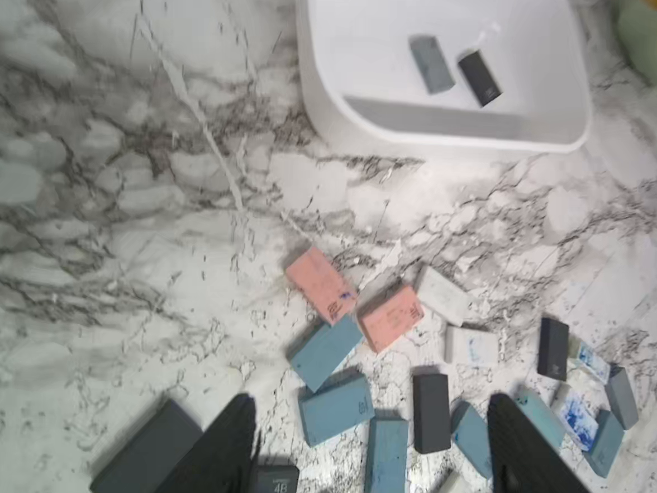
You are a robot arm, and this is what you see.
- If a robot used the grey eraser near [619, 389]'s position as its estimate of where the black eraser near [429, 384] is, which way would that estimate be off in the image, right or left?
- right
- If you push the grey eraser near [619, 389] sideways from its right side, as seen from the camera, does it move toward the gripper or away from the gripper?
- toward the gripper
